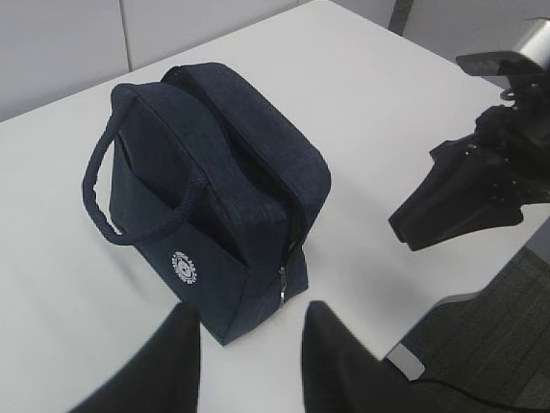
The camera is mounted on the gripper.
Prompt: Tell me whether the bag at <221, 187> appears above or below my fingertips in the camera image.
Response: above

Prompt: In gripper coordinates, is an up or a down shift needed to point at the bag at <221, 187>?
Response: down

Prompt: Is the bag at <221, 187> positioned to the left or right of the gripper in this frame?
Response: left

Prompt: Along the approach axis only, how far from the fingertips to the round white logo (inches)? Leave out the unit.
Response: 11.5

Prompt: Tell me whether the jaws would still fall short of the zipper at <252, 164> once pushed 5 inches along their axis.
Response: yes

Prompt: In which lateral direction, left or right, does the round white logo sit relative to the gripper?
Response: left

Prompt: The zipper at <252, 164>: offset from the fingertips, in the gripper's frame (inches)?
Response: 0.2 to the right / 1.2 down / 10.8 forward

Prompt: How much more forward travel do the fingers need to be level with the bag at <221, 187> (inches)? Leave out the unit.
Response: 9.4

